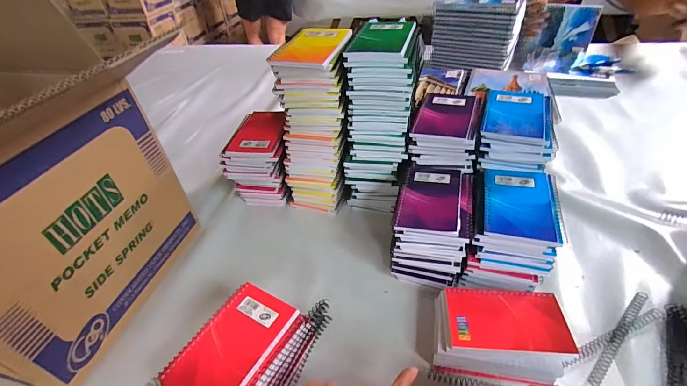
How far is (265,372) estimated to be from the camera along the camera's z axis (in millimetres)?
348

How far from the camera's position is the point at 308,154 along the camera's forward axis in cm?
57.2

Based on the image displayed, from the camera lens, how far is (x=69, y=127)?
1.284ft

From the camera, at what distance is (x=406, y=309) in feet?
1.583

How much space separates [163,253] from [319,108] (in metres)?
0.338

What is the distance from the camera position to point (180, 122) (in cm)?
97.1

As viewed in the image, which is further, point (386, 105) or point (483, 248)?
point (386, 105)

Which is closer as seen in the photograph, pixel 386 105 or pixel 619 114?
pixel 386 105

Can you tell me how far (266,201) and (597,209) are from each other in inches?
23.19

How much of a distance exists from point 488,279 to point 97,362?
0.528 metres

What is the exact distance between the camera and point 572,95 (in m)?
0.874

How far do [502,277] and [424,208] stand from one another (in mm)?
142

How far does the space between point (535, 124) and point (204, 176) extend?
2.075 ft

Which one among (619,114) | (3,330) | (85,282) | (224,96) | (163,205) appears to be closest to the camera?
(3,330)

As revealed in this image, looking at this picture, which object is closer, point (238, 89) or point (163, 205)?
point (163, 205)

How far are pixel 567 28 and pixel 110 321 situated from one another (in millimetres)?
1265

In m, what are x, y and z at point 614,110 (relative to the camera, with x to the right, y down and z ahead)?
(0.653, -0.200, 0.830)

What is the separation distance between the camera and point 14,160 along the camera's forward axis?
0.343 m

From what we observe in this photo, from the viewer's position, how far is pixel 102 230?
1.456 ft

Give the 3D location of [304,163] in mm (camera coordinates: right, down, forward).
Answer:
(-67, -50, 584)

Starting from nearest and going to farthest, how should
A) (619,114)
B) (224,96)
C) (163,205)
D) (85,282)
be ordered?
(85,282) < (163,205) < (619,114) < (224,96)

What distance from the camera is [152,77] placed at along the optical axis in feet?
3.874

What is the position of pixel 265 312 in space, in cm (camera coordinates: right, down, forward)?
(-8.9, 13.6, 39.3)
